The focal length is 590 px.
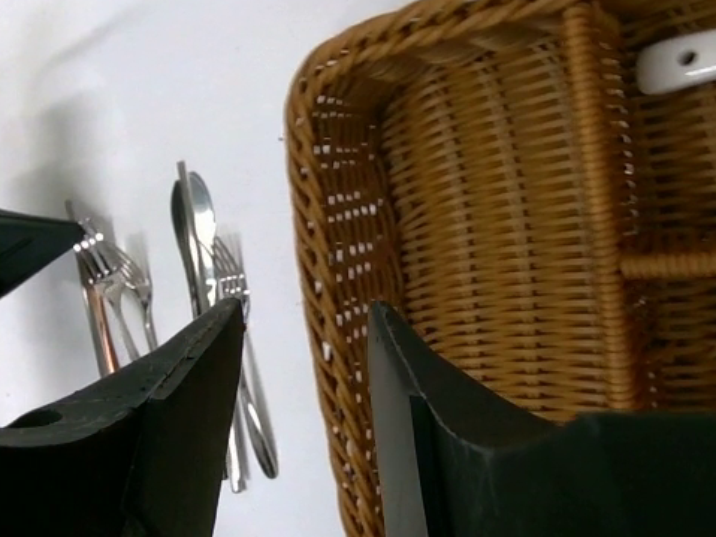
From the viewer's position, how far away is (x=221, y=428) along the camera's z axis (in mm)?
121

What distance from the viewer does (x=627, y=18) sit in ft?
0.72

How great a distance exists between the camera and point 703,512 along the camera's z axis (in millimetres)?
32

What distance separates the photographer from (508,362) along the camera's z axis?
0.28 m

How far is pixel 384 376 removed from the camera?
0.316 feet

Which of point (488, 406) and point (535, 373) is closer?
point (488, 406)

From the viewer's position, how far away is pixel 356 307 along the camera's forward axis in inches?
10.88

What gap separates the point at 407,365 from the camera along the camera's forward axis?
0.10 meters

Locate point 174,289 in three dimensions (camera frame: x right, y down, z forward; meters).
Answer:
(-0.134, 0.015, 0.421)

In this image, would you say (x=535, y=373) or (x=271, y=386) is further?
(x=271, y=386)

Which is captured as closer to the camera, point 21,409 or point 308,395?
point 308,395

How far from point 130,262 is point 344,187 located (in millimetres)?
246

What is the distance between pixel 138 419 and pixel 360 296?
0.677 ft

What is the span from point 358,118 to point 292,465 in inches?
9.03

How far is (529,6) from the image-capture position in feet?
0.63

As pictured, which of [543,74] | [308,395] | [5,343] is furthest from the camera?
[5,343]

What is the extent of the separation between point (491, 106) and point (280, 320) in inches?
7.25

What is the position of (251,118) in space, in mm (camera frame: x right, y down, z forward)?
(-65, -91, 350)

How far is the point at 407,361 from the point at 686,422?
6.7cm

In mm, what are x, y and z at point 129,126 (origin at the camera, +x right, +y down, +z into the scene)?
(-169, -105, 419)

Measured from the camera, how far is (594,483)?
0.03 meters

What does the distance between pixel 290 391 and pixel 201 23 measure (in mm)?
240

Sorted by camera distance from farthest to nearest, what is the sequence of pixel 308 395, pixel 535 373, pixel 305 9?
pixel 308 395, pixel 305 9, pixel 535 373
